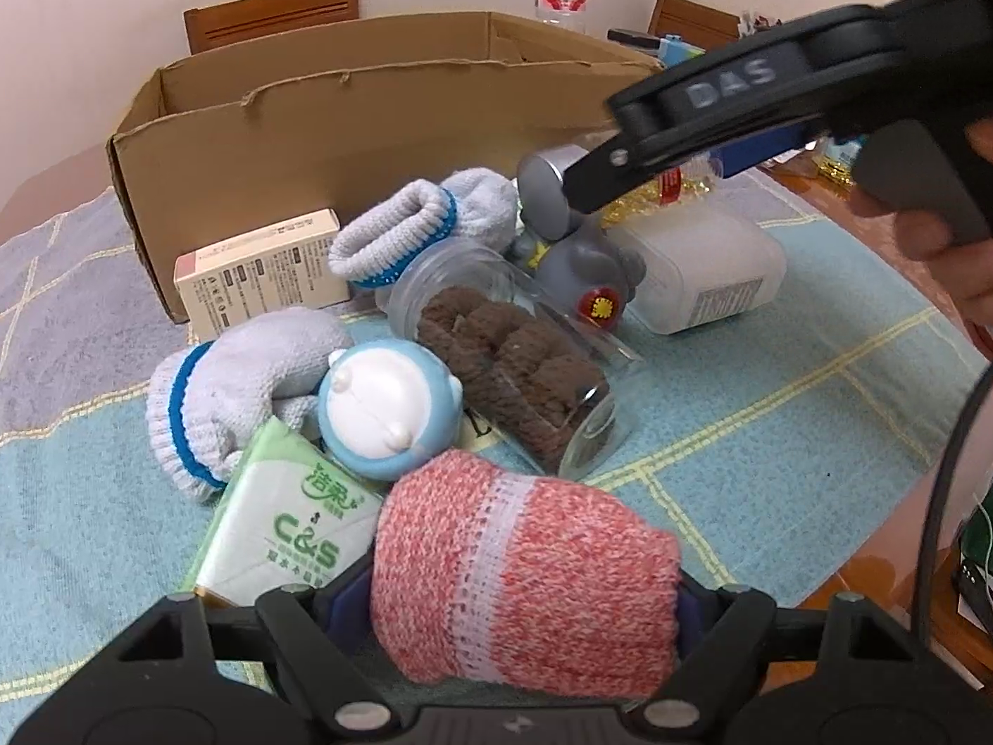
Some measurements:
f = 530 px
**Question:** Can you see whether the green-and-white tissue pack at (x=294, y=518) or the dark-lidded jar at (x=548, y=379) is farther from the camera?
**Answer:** The dark-lidded jar.

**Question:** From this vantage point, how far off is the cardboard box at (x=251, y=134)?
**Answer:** About 6.7 inches.

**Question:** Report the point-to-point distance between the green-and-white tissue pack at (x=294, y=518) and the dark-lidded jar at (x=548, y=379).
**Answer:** About 3.4 inches.

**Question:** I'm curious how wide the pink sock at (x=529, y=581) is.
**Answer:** About 2.8 inches.

